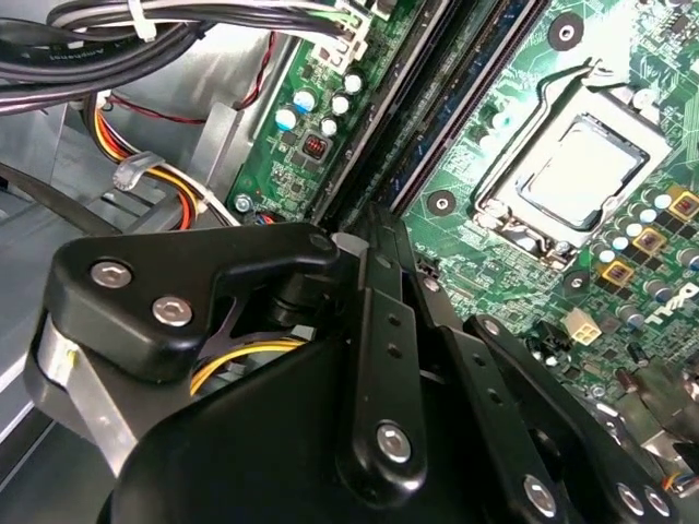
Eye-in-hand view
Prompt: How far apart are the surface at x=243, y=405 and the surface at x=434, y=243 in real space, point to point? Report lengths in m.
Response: 0.141 m.

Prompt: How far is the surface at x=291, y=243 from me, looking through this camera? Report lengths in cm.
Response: 11.0 cm.

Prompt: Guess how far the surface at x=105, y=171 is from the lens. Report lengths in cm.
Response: 16.5 cm.

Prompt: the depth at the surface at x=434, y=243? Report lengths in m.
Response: 0.194 m.

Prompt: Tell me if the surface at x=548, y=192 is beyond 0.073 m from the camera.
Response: Yes.

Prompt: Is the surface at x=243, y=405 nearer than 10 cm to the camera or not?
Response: Yes.

